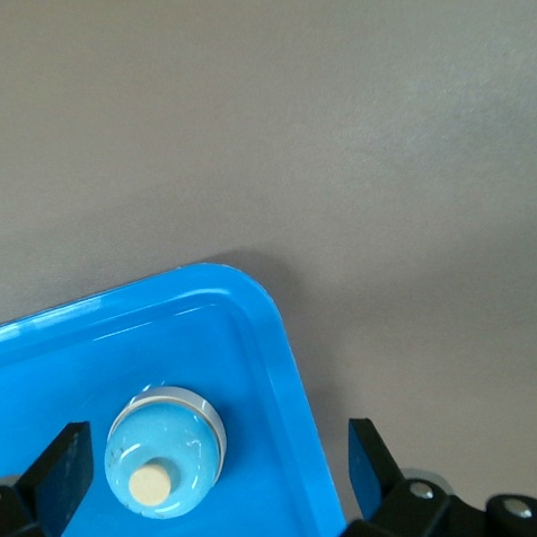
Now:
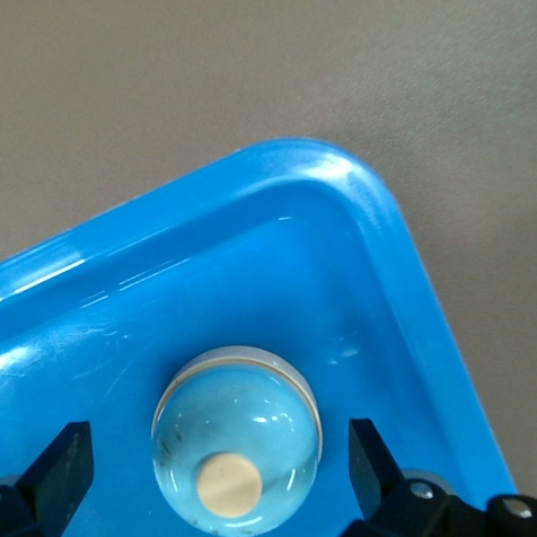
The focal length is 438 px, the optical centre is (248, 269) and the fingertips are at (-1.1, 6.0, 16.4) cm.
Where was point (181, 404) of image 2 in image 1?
[127, 426]
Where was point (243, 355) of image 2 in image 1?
[174, 396]
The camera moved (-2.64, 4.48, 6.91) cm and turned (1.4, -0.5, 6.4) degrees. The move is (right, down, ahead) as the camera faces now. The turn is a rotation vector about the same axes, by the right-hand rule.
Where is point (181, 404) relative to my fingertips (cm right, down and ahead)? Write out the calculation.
In image 1: (127, 426)
Lens distortion: small
With the camera's turn undone = (127, 426) rotated by (-1.4, 0.5, -6.4) degrees = (149, 450)
Parallax in y = 450 - 404 = 46 px
Pixels from centre = 450 - 269 = 181 px
Depth = (focal length × move down - pixels from centre × move ahead) / parallax = (438 × 4.48 - 181 × 6.91) / 46 = (1962.24 - 1250.71) / 46 = 711.53 / 46 = 15.5 cm
Right of the camera = (x - centre x) × depth / focal length = (181 - 248) × 15.5 / 438 = -2.4 cm
Down from the camera = (y - centre y) × depth / focal length = (404 - 269) × 15.5 / 438 = 4.8 cm
From the fingertips = (right, down, depth) - fingertips = (-2.4, 4.8, 15.5) - (-1.1, 6.0, 16.4) = (-1.3, -1.2, -0.9) cm
Between the fingers? maybe
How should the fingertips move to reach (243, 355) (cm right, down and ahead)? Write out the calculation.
In image 1: (174, 396)
Lens distortion: small
With the camera's turn undone = (174, 396) rotated by (-1.4, 0.5, -6.4) degrees = (193, 415)
Parallax in y = 415 - 355 = 60 px
Pixels from centre = 415 - 269 = 146 px
Depth = (focal length × move down - pixels from centre × move ahead) / parallax = (438 × 4.48 - 146 × 6.91) / 60 = (1962.24 - 1008.86) / 60 = 953.38 / 60 = 15.9 cm
Right of the camera = (x - centre x) × depth / focal length = (243 - 248) × 15.9 / 438 = -0.2 cm
Down from the camera = (y - centre y) × depth / focal length = (355 - 269) × 15.9 / 438 = 3.1 cm
From the fingertips = (right, down, depth) - fingertips = (-0.2, 3.1, 15.9) - (-1.1, 6.0, 16.4) = (0.9, -2.9, -0.5) cm
Between the fingers? no
